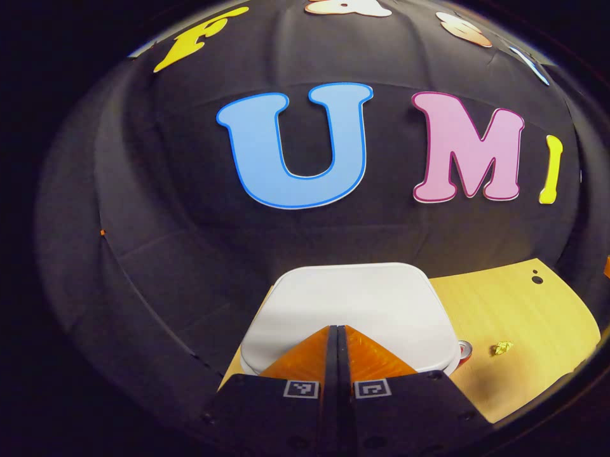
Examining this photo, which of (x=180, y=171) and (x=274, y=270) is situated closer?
(x=180, y=171)

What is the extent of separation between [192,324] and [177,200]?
0.502m

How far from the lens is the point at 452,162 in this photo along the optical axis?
1.131 ft

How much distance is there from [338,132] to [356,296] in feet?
1.137

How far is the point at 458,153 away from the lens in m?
0.327

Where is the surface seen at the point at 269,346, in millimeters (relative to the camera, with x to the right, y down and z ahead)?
(-34, 112, 145)

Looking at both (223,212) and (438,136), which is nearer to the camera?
(438,136)

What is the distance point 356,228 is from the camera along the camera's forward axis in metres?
0.486

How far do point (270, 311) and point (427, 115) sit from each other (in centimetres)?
47.5

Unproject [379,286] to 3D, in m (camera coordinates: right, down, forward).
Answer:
(0.081, 0.075, 0.208)

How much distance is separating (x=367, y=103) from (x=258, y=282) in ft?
2.157

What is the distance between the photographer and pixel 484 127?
27.0cm

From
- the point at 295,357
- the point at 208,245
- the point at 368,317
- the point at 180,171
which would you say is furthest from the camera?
the point at 208,245

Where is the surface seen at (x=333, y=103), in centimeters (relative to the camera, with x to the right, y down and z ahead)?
(4.4, -28.7, 33.3)

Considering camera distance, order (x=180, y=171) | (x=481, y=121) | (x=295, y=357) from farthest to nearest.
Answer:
1. (x=180, y=171)
2. (x=481, y=121)
3. (x=295, y=357)

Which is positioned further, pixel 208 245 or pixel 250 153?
pixel 208 245

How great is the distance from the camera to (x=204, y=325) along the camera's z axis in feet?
2.090

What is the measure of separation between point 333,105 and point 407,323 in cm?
42.6

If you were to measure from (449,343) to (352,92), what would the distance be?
46.8 cm

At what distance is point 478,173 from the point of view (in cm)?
33.5

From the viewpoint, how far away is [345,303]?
19.1 cm

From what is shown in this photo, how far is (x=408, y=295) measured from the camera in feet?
0.602

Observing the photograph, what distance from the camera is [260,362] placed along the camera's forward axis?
12.7cm
